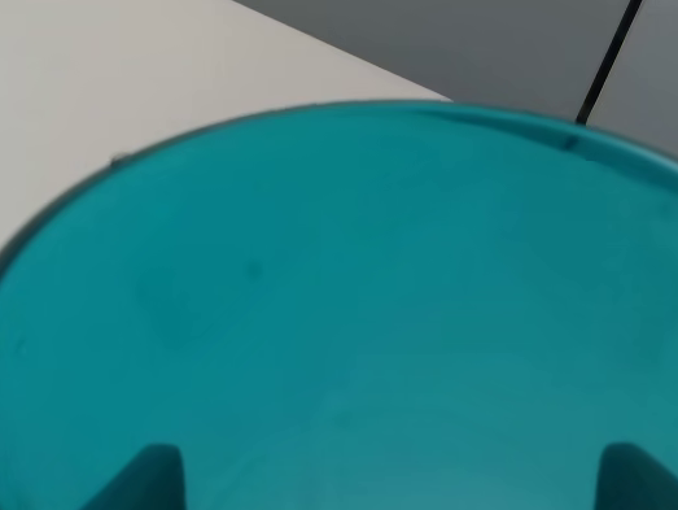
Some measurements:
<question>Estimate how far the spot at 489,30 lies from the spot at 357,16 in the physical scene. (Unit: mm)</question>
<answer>83mm.</answer>
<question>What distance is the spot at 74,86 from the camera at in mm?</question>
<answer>285mm.</answer>
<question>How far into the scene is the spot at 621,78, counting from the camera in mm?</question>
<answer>425mm.</answer>
